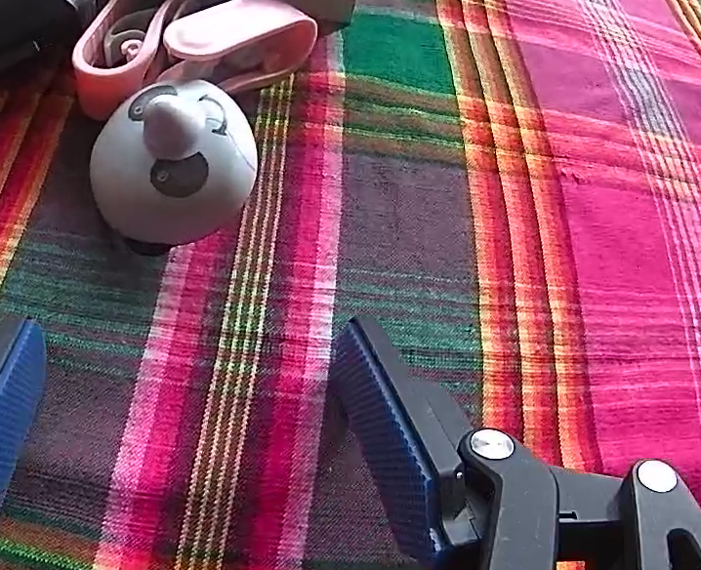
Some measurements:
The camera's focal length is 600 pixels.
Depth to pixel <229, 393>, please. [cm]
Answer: Roughly 12.3 cm.
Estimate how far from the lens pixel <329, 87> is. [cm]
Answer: Roughly 16.7 cm.
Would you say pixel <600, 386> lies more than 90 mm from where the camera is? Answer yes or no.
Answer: Yes.
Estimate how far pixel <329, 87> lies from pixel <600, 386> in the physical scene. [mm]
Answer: Roughly 112 mm.
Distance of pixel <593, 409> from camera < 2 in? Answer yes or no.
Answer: No.
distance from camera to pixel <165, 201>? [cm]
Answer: Roughly 12.3 cm.
